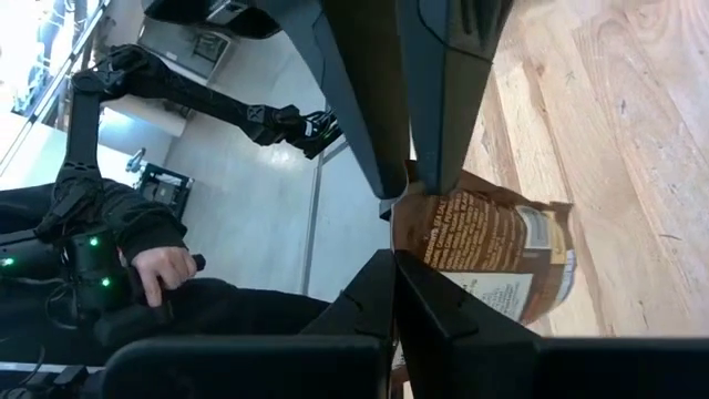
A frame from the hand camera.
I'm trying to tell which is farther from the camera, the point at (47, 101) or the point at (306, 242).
The point at (47, 101), by depth.
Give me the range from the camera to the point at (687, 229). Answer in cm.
About 26.1cm from the camera.
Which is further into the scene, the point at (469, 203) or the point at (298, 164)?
It would be the point at (298, 164).
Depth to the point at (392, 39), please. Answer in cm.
Looks like 10.5cm.
